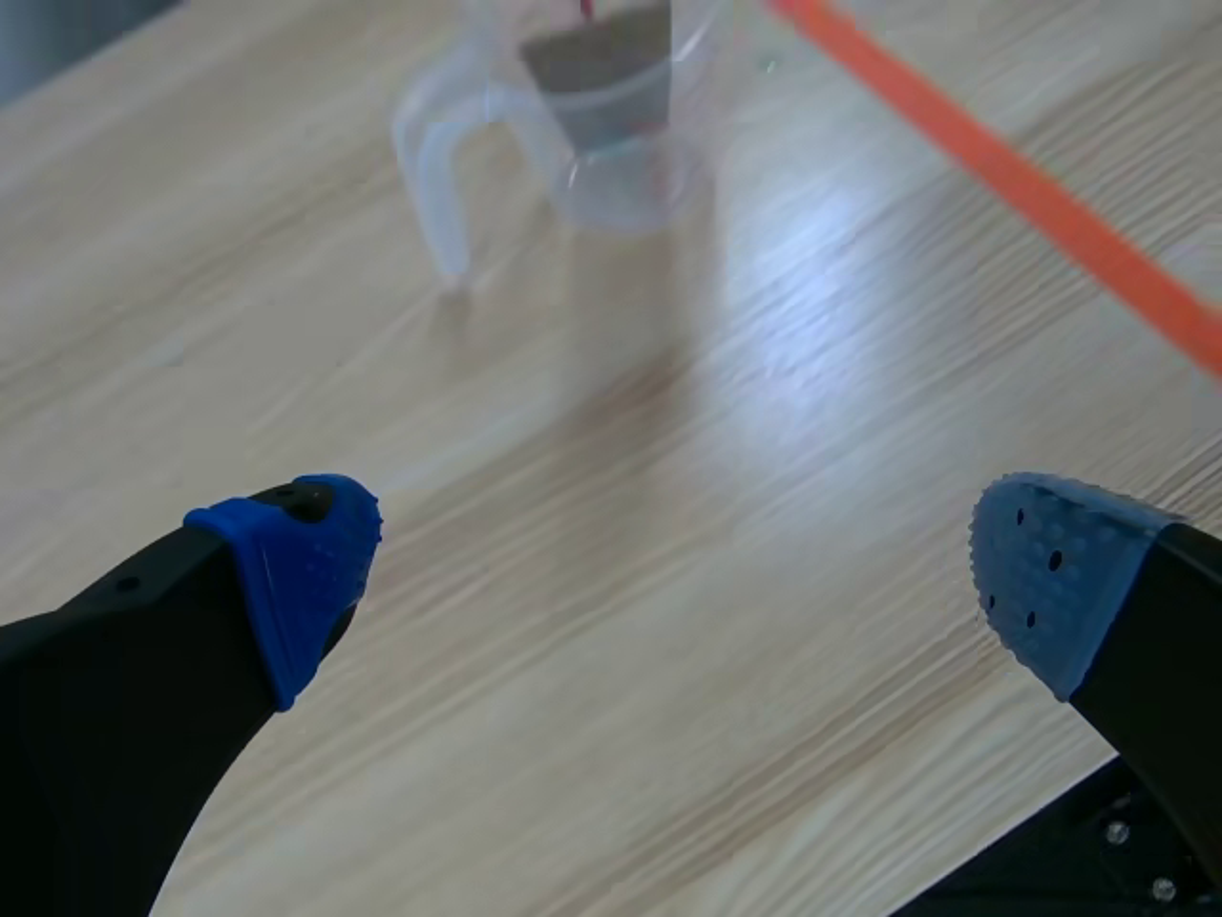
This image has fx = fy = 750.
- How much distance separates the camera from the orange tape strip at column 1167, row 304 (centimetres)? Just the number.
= 27.3
